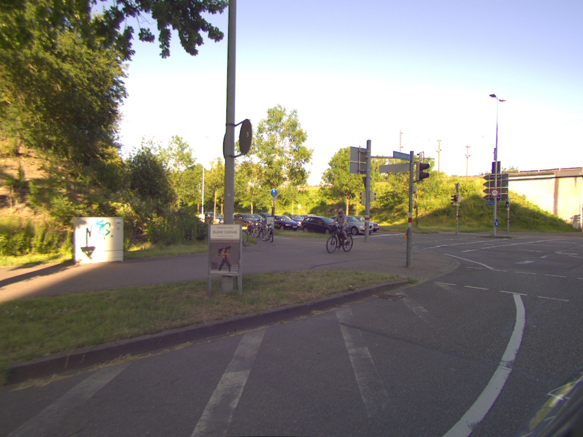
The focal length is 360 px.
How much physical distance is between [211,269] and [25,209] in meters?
9.12

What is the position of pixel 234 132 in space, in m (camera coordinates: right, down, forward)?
(-1.04, -1.49, 6.46)

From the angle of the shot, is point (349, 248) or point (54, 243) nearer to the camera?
point (54, 243)

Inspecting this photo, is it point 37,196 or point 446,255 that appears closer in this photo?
point 37,196

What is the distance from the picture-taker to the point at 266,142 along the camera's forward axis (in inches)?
1050

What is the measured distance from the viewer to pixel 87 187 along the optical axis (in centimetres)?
1475

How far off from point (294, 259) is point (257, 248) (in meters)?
2.87

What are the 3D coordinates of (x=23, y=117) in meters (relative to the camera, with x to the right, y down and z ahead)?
(-10.58, -3.83, 13.56)

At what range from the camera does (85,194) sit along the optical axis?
13.4 metres

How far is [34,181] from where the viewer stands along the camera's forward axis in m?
11.0

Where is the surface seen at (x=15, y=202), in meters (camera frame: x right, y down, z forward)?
(-9.17, -0.52, 11.44)

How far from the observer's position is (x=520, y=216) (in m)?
42.2

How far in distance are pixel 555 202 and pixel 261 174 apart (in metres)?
37.1

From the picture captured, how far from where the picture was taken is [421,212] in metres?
50.1

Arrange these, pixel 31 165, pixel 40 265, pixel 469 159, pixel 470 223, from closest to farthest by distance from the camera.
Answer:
1. pixel 40 265
2. pixel 31 165
3. pixel 470 223
4. pixel 469 159

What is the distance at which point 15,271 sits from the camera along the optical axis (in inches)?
284

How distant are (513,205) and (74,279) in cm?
4768

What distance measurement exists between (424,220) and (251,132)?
45.1 metres

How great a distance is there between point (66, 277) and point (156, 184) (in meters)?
21.1

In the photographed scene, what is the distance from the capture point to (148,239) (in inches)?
532

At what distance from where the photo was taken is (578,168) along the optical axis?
4365 centimetres

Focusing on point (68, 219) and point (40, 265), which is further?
point (68, 219)

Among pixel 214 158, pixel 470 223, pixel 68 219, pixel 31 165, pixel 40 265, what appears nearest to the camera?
pixel 40 265
